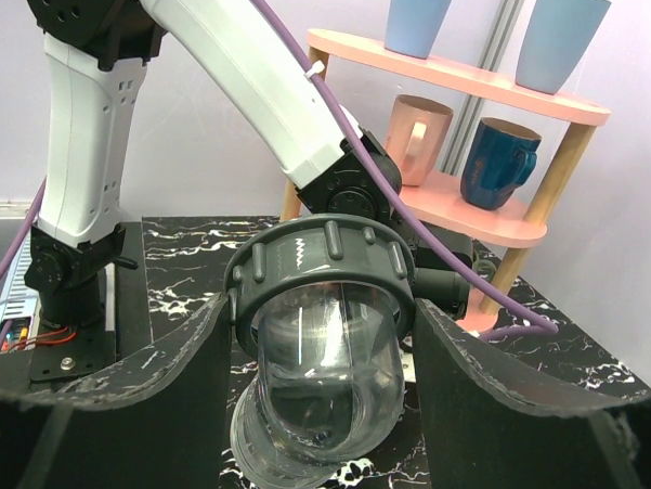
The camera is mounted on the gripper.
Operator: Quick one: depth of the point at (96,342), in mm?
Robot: The depth is 496 mm.
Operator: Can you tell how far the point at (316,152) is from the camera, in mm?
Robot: I'd estimate 305 mm.
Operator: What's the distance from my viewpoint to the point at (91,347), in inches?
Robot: Depth: 19.2 in.
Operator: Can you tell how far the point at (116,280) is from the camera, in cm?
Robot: 61.7 cm, roughly.
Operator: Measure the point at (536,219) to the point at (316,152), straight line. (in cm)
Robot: Around 40.9 cm, point to point.
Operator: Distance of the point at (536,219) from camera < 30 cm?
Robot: No
